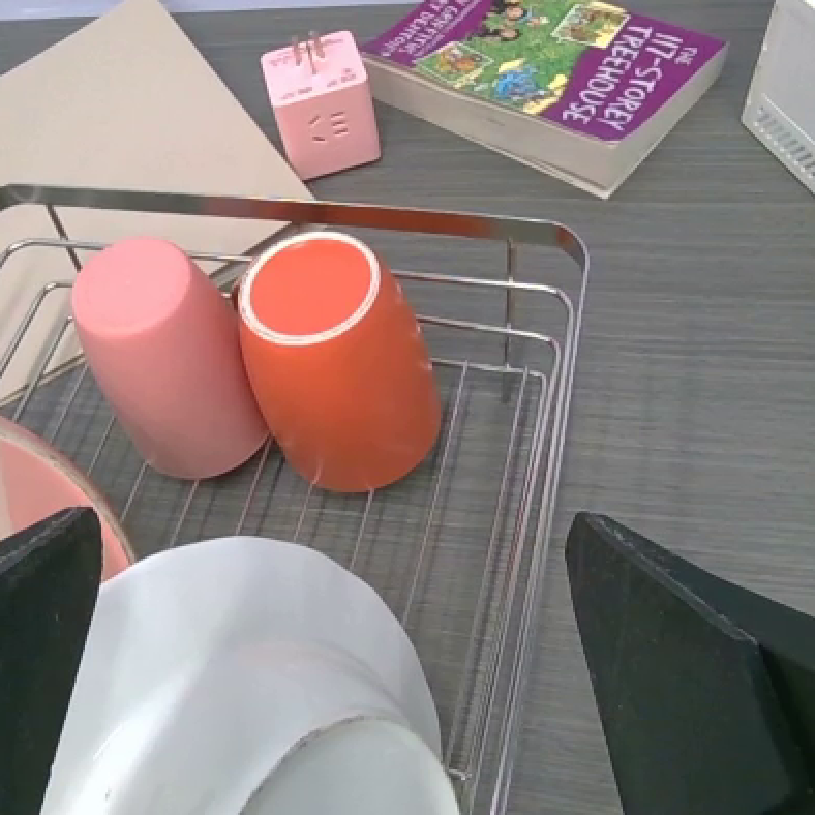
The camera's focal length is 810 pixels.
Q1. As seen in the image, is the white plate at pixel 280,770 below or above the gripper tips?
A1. The white plate at pixel 280,770 appears below the gripper tips in the image.

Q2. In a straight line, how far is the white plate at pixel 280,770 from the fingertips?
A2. The white plate at pixel 280,770 is 7.3 cm away.

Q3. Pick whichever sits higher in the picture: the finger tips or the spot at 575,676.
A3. In the picture, the finger tips appear higher than the spot at 575,676.

